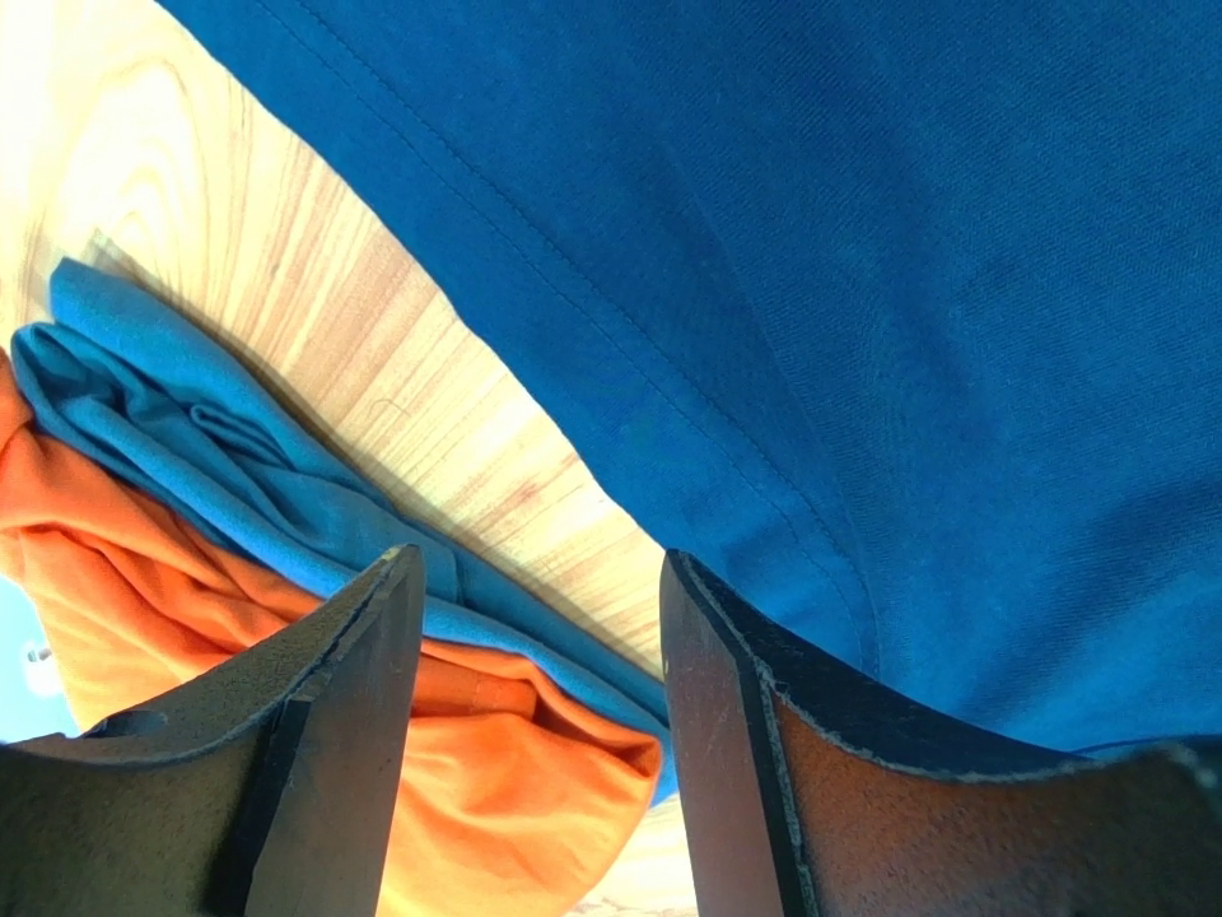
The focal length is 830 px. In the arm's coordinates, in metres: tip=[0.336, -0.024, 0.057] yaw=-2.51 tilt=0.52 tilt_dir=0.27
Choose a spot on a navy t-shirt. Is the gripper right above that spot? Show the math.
Navy t-shirt: at (943, 287)
Going straight down, the gripper lands at: (647, 430)
Offset right in the image ≈ 0.048 m
Offset up in the image ≈ 0.048 m
Image right, in the arm's axes = (cos(yaw), sin(yaw)) = (cos(-2.51), sin(-2.51)) = (-0.807, -0.590)
Image up, in the arm's axes = (-sin(yaw), cos(yaw)) = (0.590, -0.807)
Move = offset right × image right + offset up × image up = 0.048 × (-0.807, -0.590) + 0.048 × (0.590, -0.807) = (-0.010, -0.067) m
Target = tip + move = (0.336, -0.024) + (-0.010, -0.067) = (0.326, -0.091) m
Distance to move = √((-0.010)² + (-0.067)²) = 0.068 m
Lined up (within 0.02 m)? 0.068 ≥ 0.02, so no
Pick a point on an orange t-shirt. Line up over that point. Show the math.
Orange t-shirt: at (485, 783)
Going straight down, the gripper lands at: (647, 430)
Offset right in the image ≈ -0.021 m
Offset up in the image ≈ -0.103 m
Image right, in the arm's axes = (cos(yaw), sin(yaw)) = (cos(-2.51), sin(-2.51)) = (-0.807, -0.590)
Image up, in the arm's axes = (-sin(yaw), cos(yaw)) = (0.590, -0.807)
Move = offset right × image right + offset up × image up = -0.021 × (-0.807, -0.590) + (-0.103) × (0.590, -0.807) = (-0.044, 0.096) m
Target = tip + move = (0.336, -0.024) + (-0.044, 0.096) = (0.292, 0.072) m
Distance to move = √((-0.044)² + 0.096²) = 0.106 m
Lined up before moving (within 0.02 m)? 0.106 ≥ 0.02, so no
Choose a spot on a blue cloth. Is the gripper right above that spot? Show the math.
Blue cloth: at (217, 459)
Going straight down, the gripper lands at: (647, 430)
Offset right in the image ≈ -0.113 m
Offset up in the image ≈ -0.034 m
Image right, in the arm's axes = (cos(yaw), sin(yaw)) = (cos(-2.51), sin(-2.51)) = (-0.807, -0.590)
Image up, in the arm's axes = (-sin(yaw), cos(yaw)) = (0.590, -0.807)
Move = offset right × image right + offset up × image up = -0.113 × (-0.807, -0.590) + (-0.034) × (0.590, -0.807) = (0.071, 0.094) m
Target = tip + move = (0.336, -0.024) + (0.071, 0.094) = (0.407, 0.070) m
Distance to move = √(0.071² + 0.094²) = 0.118 m
Lined up (within 0.02 m)? 0.118 ≥ 0.02, so no
